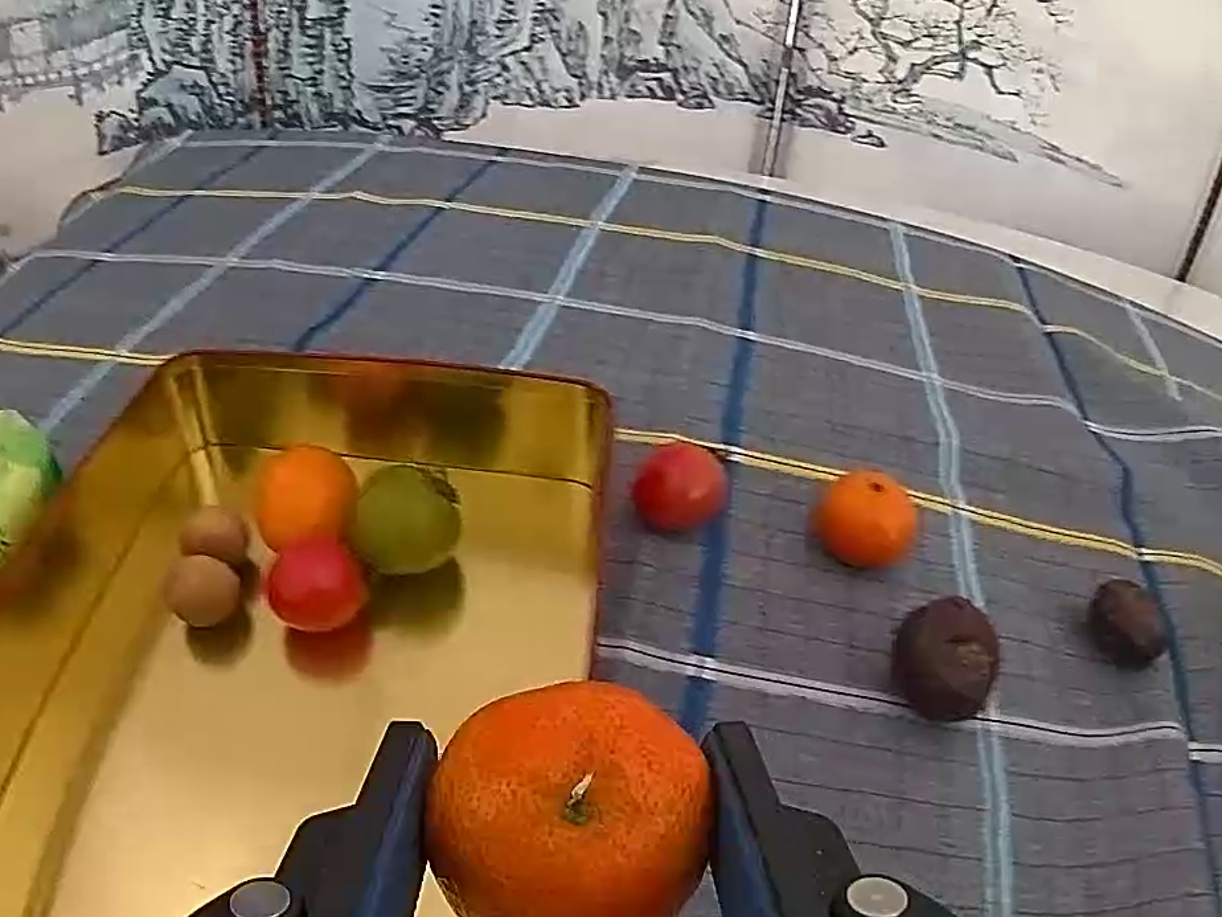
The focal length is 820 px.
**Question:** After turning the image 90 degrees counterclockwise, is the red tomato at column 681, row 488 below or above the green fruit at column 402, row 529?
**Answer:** above

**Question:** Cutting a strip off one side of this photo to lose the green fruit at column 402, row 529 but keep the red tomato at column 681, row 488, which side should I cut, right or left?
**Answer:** left

